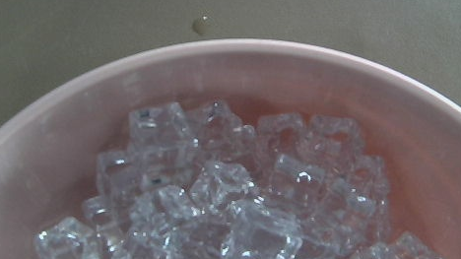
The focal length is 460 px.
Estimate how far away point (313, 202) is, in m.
0.176
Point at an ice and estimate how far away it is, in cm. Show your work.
Position in the image: (263, 241)
Endpoints: (227, 236), (292, 257)
Size in pixels = √((292 − 227)² + (257 − 236)²) = 68 px
Actual size ≈ 2.6 cm
Distance from the camera = focal length × actual size ÷ size in pixels = 460 × 2.6 ÷ 68 = 17.6 cm
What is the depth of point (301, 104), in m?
0.170
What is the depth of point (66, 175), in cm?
17.0
